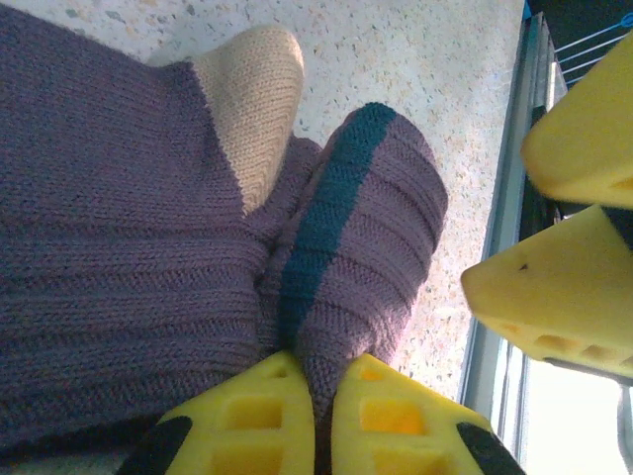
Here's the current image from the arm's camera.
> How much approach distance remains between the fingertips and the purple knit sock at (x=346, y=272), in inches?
Roughly 0.2 in ahead of the tips.
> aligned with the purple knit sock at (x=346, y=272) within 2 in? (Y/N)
Y.
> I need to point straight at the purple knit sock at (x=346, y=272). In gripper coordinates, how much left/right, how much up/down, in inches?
The gripper should go 0.2 in right and 1.1 in up.
